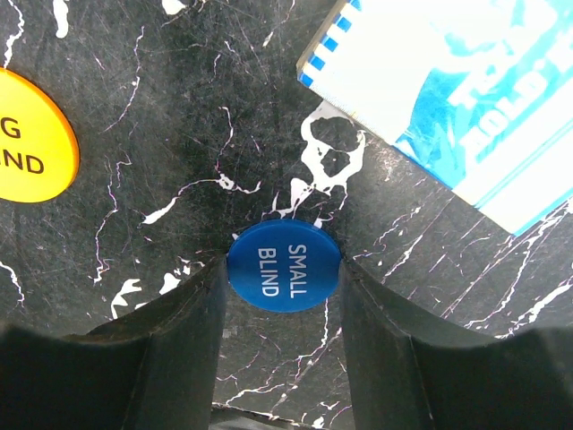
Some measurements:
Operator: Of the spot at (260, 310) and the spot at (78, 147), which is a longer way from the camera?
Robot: spot at (260, 310)
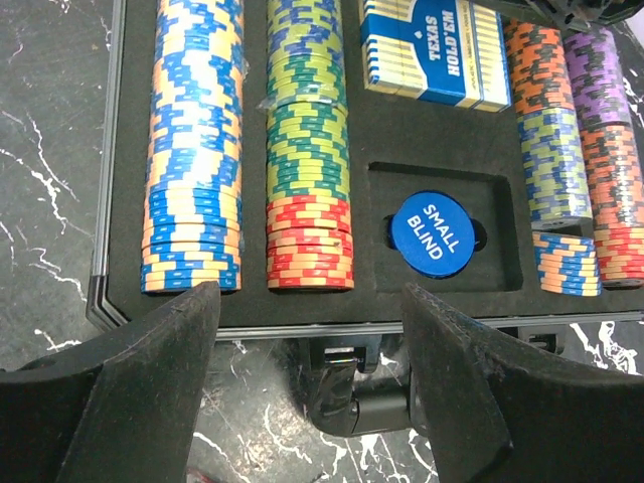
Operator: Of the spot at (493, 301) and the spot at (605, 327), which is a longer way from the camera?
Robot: spot at (605, 327)
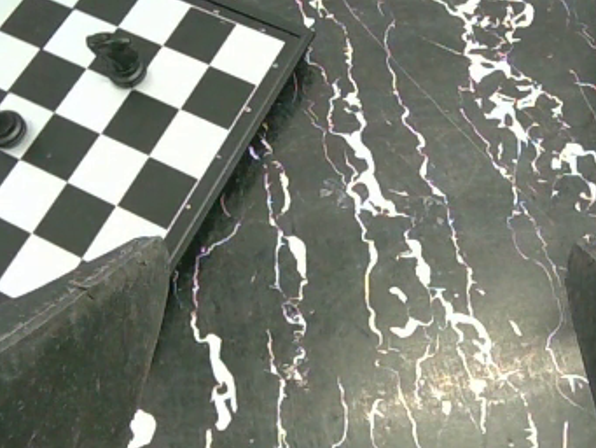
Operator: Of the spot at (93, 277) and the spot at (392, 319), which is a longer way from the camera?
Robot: spot at (392, 319)
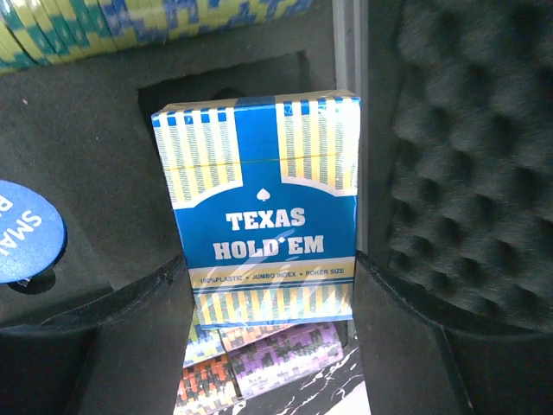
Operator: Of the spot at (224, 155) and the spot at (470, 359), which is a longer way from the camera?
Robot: spot at (224, 155)
